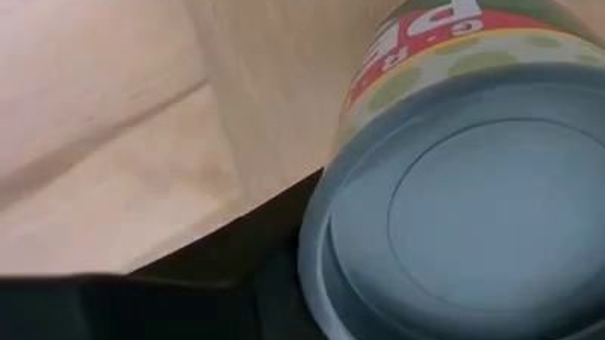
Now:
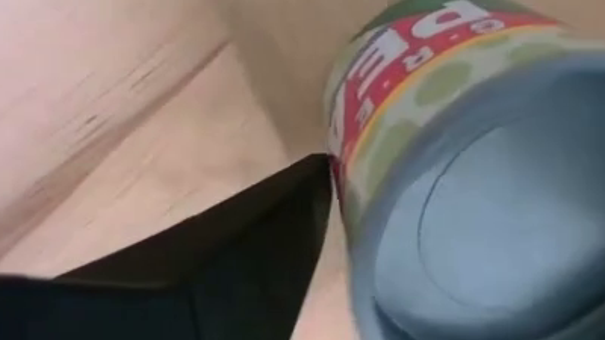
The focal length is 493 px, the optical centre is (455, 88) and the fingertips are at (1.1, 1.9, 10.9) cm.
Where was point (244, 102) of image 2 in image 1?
[215, 127]
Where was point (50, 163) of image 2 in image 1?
[50, 148]
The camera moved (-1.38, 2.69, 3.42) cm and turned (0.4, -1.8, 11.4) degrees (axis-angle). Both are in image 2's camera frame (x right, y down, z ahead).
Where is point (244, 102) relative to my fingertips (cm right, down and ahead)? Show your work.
Match in image 1: (215, 127)
Lens distortion: small
Corrected for the turn = (215, 127) rotated by (-0.4, 1.8, -11.4) degrees = (246, 174)
Parallax in y = 174 - 102 = 72 px
Pixels from centre = 174 - 88 = 86 px
Depth = (focal length * move down - pixels from centre * move ahead) / parallax = (493 * 2.69 - 86 * 3.42) / 72 = (1326.17 - 294.12) / 72 = 1032.05 / 72 = 14.3 cm
Right of the camera = (x - centre x) * depth / focal length = (244 - 455) * 14.3 / 493 = -6.1 cm
Down from the camera = (y - centre y) * depth / focal length = (102 - 88) * 14.3 / 493 = 0.4 cm
Offset = (right, down, depth) - fingertips = (-6.1, 0.4, 14.3) - (1.1, 1.9, 10.9) = (-7.2, -1.5, 3.4) cm
If I closed now, would that point be between the fingertips? no
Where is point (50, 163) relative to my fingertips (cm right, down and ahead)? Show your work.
Match in image 1: (50, 148)
Lens distortion: small
Corrected for the turn = (50, 148) rotated by (-0.4, 1.8, -11.4) degrees = (94, 226)
Parallax in y = 226 - 163 = 63 px
Pixels from centre = 226 - 88 = 138 px
Depth = (focal length * move down - pixels from centre * move ahead) / parallax = (493 * 2.69 - 138 * 3.42) / 63 = (1326.17 - 471.96) / 63 = 854.21 / 63 = 13.6 cm
Right of the camera = (x - centre x) * depth / focal length = (50 - 455) * 13.6 / 493 = -11.2 cm
Down from the camera = (y - centre y) * depth / focal length = (163 - 88) * 13.6 / 493 = 2.1 cm
Offset = (right, down, depth) - fingertips = (-11.2, 2.1, 13.6) - (1.1, 1.9, 10.9) = (-12.3, 0.2, 2.7) cm
If I closed now, would that point be between the fingertips? no
